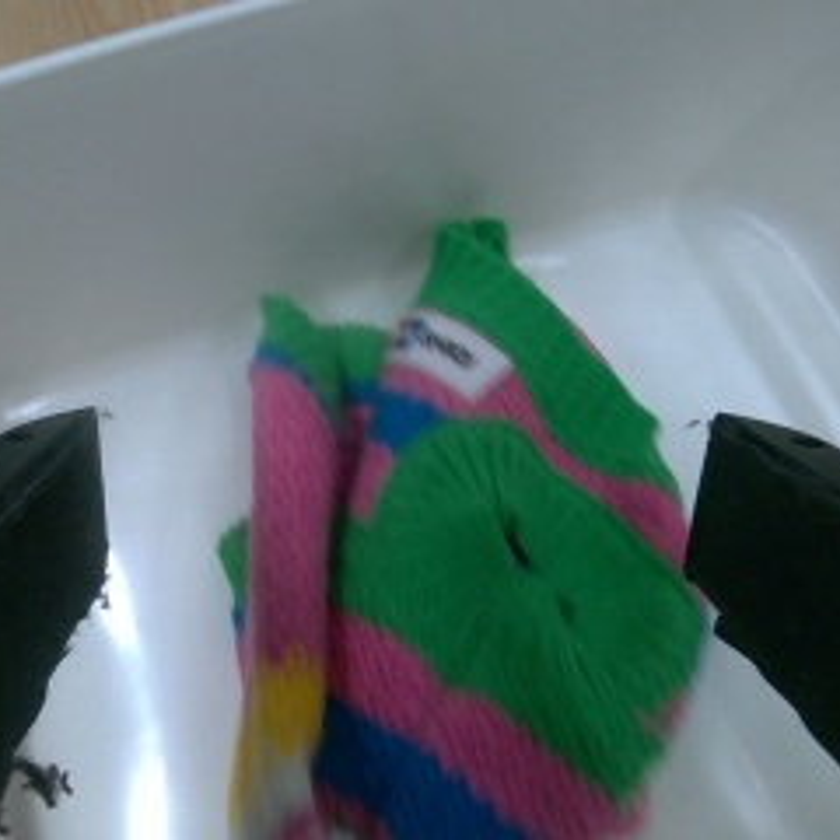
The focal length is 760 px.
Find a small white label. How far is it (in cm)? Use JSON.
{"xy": [439, 344], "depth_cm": 17.0}
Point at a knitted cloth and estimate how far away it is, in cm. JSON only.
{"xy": [498, 614], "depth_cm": 13.6}
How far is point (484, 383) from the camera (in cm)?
16.4
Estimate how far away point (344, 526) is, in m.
0.147
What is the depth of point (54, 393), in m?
0.213
